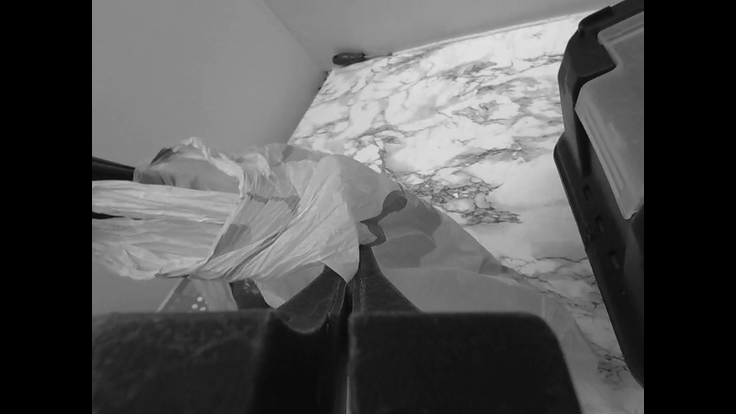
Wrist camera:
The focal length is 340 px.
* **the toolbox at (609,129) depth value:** 15 cm
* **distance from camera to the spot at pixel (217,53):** 69 cm
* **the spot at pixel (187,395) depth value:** 3 cm
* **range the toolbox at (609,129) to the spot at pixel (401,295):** 13 cm
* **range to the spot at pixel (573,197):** 23 cm
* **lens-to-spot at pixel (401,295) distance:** 9 cm
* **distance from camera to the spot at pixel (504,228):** 37 cm
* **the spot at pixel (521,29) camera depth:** 52 cm
